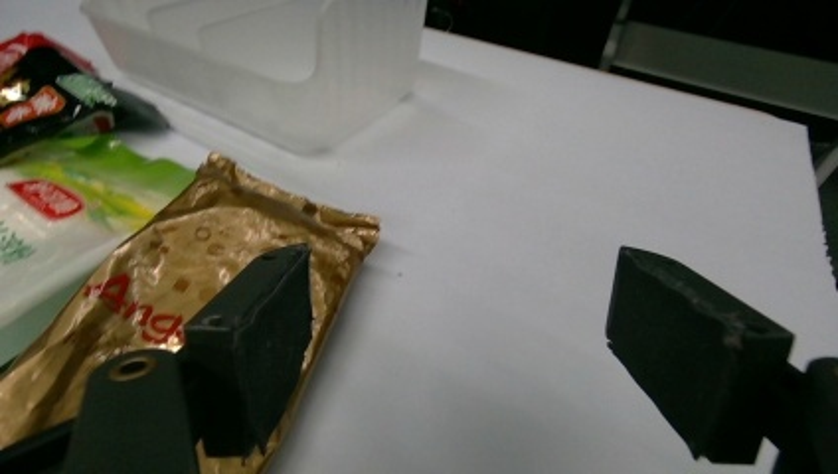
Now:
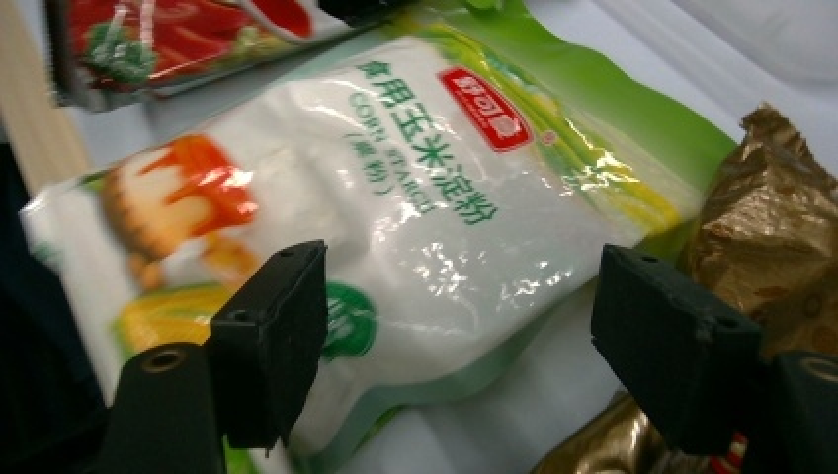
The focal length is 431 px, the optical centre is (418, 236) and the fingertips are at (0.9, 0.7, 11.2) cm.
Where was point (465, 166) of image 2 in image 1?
[19, 232]
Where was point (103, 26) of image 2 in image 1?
out of view
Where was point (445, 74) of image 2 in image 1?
[17, 183]
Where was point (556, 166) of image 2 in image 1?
[95, 217]
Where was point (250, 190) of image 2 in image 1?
out of view
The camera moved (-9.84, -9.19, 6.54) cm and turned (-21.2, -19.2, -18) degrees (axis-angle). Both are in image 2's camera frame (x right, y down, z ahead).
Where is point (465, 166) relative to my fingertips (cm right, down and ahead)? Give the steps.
Same point in image 1: (19, 232)
Lens distortion: small
Corrected for the turn = (19, 232) rotated by (21.2, 19.2, 18) degrees = (242, -10)
Parallax in x = 242 - 465 = -223 px
Pixels from centre = 242 - 418 = -176 px
Depth = (focal length * move right - pixels from centre * move ahead) / parallax = (431 * (-9.84) - (-176) * 6.54) / (-223) = (-4241.04 - (-1151.04)) / (-223) = -3090 / (-223) = 13.9 cm
Right of the camera = (x - centre x) * depth / focal length = (465 - 418) * 13.9 / 431 = 1.5 cm
Down from the camera = (y - centre y) * depth / focal length = (166 - 236) * 13.9 / 431 = -2.3 cm
From the fingertips = (right, down, depth) - fingertips = (1.5, -2.3, 13.9) - (0.9, 0.7, 11.2) = (0.6, -3.0, 2.7) cm
Between the fingers? no
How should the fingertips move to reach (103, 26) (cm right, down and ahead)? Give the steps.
Same point in image 1: out of view, so can't triangulate
Depth by eye: about 15.8 cm
Right of the camera: about -11.7 cm
Down from the camera: about -7.8 cm
From the fingertips = (right, down, depth) - fingertips = (-11.7, -7.8, 15.8) - (0.9, 0.7, 11.2) = (-12.6, -8.5, 4.6) cm
Between the fingers? no
